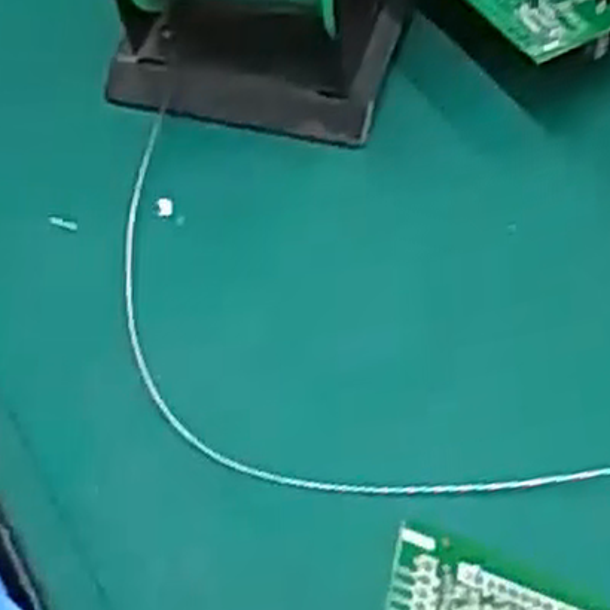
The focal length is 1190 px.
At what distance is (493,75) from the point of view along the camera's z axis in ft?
1.287

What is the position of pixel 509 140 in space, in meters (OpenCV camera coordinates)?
(0.065, -0.053, 0.375)

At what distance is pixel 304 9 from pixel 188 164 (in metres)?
0.063

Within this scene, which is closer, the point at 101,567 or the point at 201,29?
the point at 101,567

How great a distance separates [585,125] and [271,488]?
0.500 ft

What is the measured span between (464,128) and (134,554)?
6.61 inches

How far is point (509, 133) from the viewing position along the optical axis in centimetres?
37.7

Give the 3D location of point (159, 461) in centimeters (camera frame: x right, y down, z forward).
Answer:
(-3.9, 4.3, 33.1)

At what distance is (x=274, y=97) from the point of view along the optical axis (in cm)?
39.9

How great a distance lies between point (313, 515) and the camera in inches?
12.59

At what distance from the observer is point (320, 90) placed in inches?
15.63

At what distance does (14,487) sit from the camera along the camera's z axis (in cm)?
33.7

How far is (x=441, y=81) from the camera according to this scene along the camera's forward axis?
39.6cm

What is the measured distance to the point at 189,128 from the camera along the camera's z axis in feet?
1.322

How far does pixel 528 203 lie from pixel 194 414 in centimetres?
12.0

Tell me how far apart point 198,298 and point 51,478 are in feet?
0.220

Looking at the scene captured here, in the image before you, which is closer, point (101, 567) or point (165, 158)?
point (101, 567)

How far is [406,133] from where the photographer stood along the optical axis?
39.0 cm

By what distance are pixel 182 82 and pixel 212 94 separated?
1.1 cm

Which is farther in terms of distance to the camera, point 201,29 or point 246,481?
point 201,29

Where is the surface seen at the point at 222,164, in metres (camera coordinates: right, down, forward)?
(-0.027, -0.047, 0.395)
